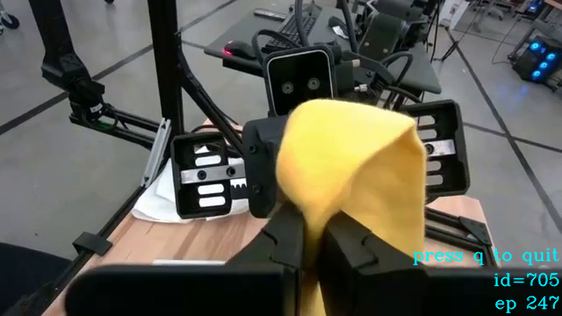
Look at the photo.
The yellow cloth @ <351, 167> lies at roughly 86 mm from the camera.
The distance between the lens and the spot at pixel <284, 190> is 95 mm.
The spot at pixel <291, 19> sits 1277 mm from the camera.
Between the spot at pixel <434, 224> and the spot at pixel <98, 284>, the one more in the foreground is the spot at pixel <98, 284>.
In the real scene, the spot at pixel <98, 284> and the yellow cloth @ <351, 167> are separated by 68 mm, point to point.
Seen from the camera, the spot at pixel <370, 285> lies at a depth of 52 mm.
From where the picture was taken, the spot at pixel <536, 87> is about 4001 mm away.
